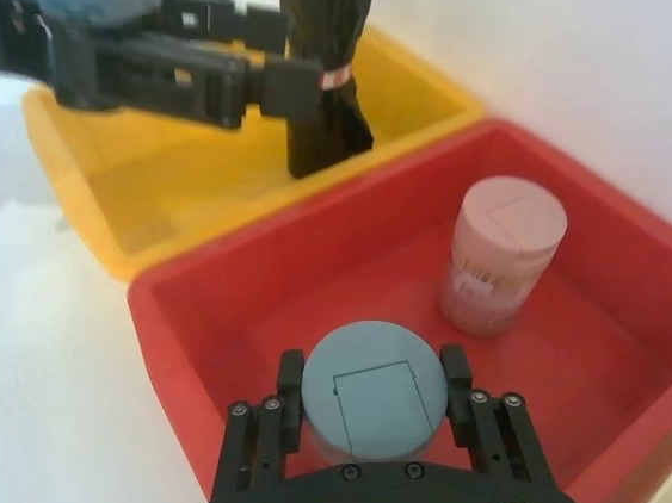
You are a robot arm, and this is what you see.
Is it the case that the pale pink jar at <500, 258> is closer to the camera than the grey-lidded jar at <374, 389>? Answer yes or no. No.
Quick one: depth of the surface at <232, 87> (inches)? ~5.5in.
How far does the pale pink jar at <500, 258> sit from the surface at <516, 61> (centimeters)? ~14.1cm.
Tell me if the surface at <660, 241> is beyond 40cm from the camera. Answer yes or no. No.
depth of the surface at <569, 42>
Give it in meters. ~0.250m.
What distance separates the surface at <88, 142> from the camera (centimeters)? ~32.8cm.
